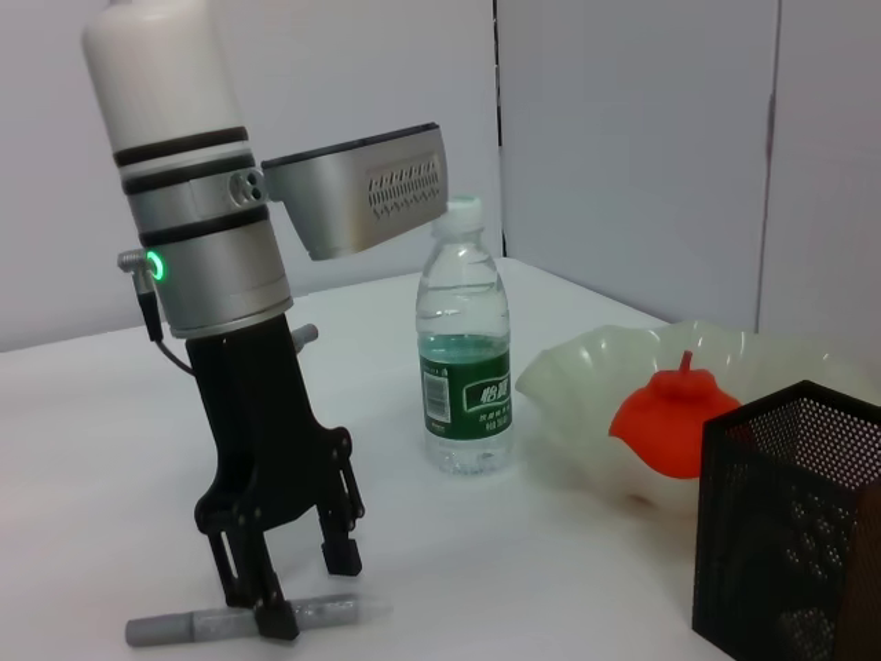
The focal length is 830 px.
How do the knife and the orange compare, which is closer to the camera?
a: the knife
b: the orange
a
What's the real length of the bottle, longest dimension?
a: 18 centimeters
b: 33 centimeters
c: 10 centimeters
a
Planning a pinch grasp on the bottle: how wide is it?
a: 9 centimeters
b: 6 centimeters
b
